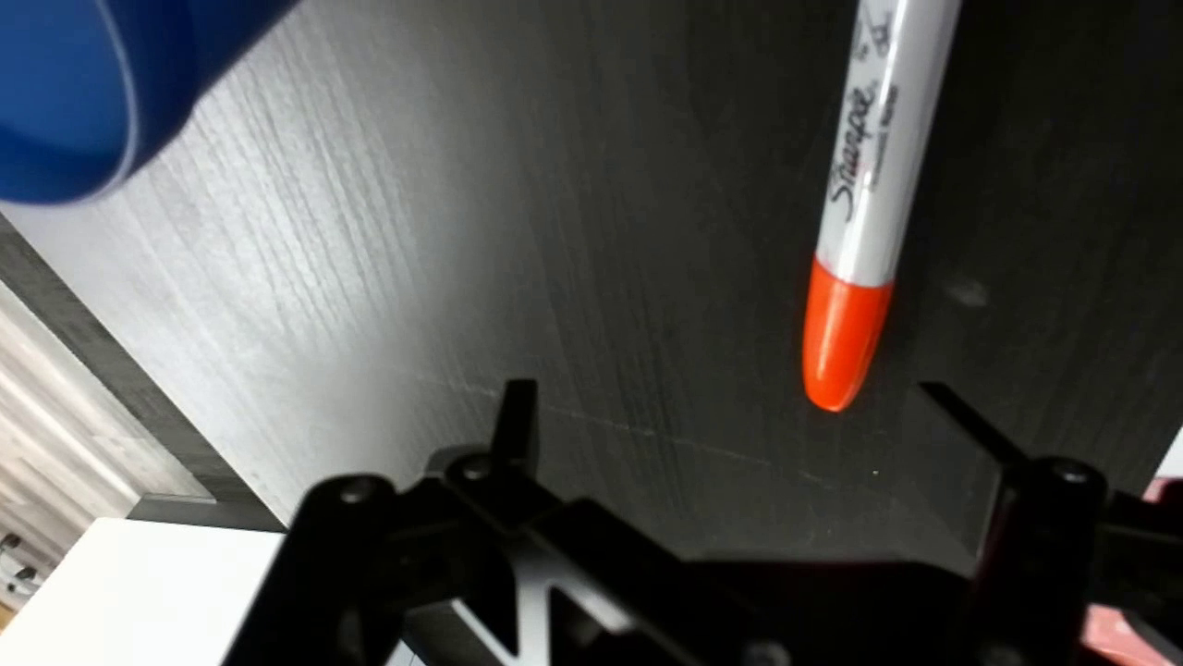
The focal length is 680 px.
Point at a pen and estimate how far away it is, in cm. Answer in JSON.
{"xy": [872, 189], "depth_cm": 15.2}
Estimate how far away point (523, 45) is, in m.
0.167
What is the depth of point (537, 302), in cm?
22.4
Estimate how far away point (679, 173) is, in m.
0.181
